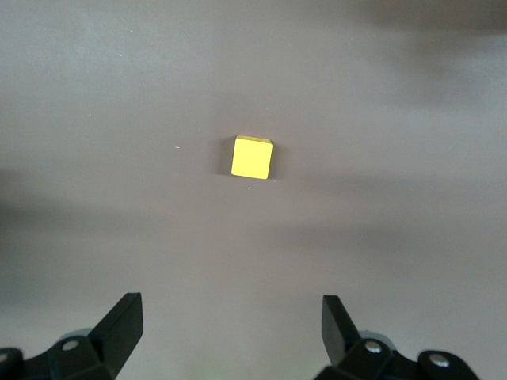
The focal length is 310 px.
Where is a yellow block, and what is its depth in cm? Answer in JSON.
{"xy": [252, 150], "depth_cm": 40.6}
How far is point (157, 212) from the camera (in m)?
0.478
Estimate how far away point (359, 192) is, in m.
0.474
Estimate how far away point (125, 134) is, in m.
0.444
